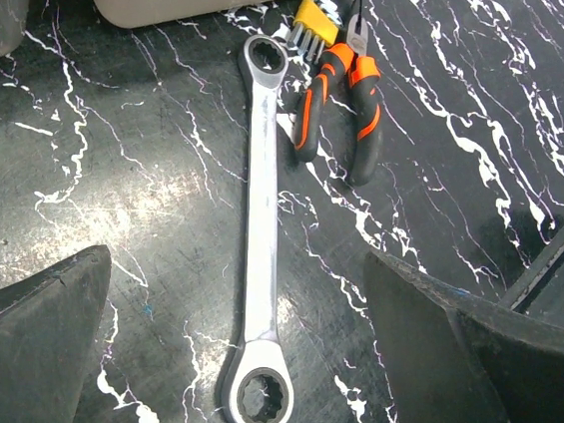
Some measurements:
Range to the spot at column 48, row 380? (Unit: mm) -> 98 millimeters
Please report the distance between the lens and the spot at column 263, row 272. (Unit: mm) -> 235 millimeters
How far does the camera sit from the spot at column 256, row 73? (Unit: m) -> 0.265 meters
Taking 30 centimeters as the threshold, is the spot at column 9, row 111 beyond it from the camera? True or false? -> false
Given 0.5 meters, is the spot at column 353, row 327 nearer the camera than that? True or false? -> true
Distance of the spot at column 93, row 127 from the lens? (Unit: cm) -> 21.6 centimeters
